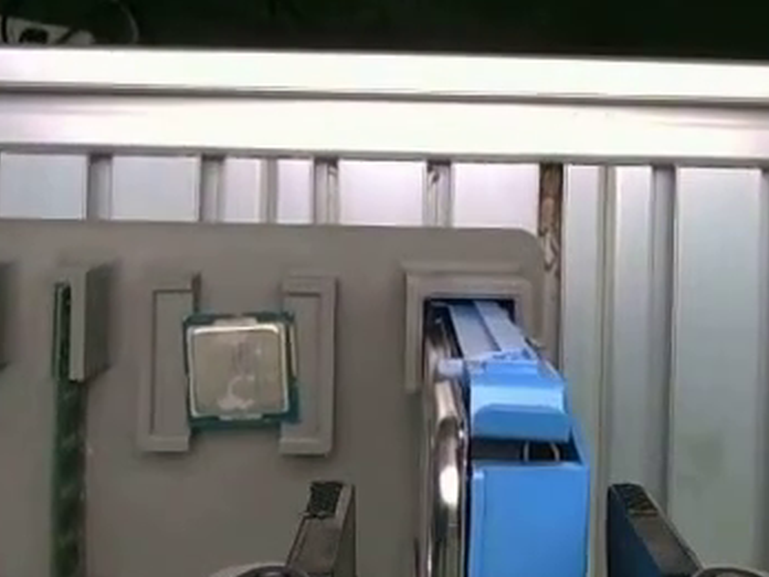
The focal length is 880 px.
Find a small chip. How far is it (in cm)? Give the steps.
Position in the image: (241, 381)
Edge pixels: (237, 315), (242, 421)
Size in pixels = sqrt((242 - 237)^2 + (421 - 315)^2) = 106 px
Real size ≈ 3.5 cm
Depth = focal length * real size / size in pixels = 880 * 3.5 / 106 = 29.1 cm
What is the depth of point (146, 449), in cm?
29.7
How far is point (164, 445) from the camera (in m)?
0.287
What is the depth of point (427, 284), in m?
0.269
